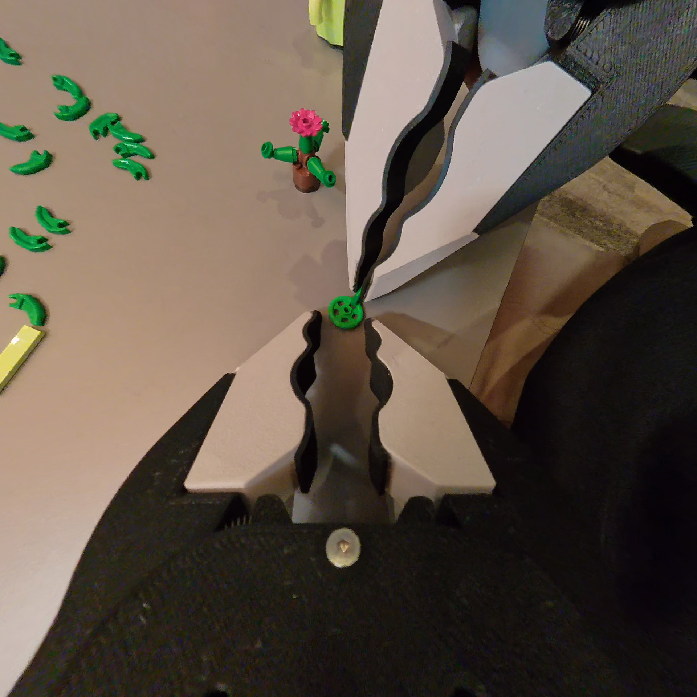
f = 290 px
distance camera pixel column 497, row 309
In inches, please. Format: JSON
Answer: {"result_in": 7}
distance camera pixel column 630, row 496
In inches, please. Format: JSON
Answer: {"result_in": 5}
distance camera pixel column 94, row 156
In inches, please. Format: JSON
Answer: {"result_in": 6}
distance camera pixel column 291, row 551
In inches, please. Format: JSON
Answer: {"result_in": 2}
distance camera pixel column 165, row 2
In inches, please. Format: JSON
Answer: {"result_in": 7}
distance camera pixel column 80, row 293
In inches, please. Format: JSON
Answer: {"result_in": 6}
